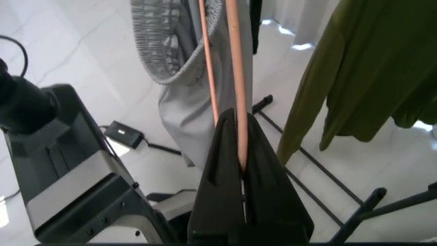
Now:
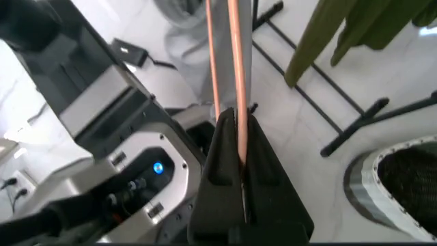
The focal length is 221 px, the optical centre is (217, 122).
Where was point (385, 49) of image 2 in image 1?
[371, 141]
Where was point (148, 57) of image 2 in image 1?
[143, 139]
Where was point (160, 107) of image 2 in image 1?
[141, 196]
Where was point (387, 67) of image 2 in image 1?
[377, 157]
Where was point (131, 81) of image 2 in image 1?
[115, 168]
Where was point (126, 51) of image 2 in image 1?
[123, 133]
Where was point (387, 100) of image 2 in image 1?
[384, 190]
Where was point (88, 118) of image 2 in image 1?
[59, 207]
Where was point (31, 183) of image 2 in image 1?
out of view
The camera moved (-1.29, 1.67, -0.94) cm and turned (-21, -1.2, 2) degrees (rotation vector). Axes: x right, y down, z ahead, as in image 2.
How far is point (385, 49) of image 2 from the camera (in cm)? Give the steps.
Same point in image 1: (371, 141)
Lens distortion: small
With the camera's turn undone = (371, 141) rotated by (21, 1.2, -2) degrees = (384, 52)
Parallax in y = 52 - 49 = 3 px, too small to triangulate
Depth ~ 107.3 cm
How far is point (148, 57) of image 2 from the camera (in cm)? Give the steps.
Same point in image 1: (143, 139)
Lens distortion: small
With the camera's turn undone = (143, 139) rotated by (21, 1.2, -2) degrees = (145, 59)
Parallax in x = 145 - 148 = -3 px, too small to triangulate
Depth ~ 120.0 cm
